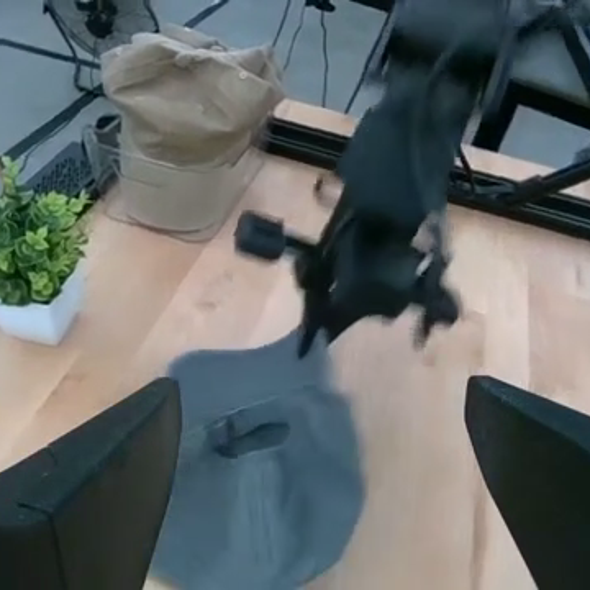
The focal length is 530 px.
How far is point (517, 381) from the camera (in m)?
0.537
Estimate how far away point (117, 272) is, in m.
0.583
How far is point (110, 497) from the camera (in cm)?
7.2
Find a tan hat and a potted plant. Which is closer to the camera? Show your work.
Tan hat: at (192, 90), depth ~ 58.4 cm
Potted plant: at (13, 231), depth ~ 41.5 cm
Depths: 41.5 < 58.4
Closer: potted plant
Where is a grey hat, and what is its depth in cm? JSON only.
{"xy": [266, 502], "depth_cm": 39.4}
